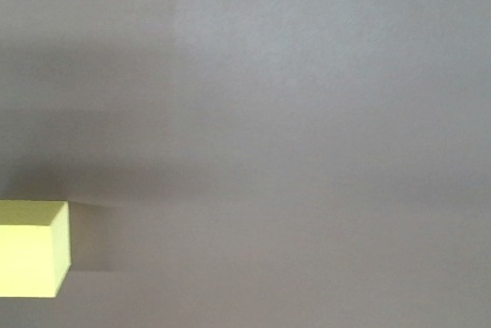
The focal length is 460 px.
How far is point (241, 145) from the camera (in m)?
0.417
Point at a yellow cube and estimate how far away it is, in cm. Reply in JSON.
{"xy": [19, 237], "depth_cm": 35.6}
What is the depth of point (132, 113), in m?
0.398
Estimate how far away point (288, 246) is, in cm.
44.9
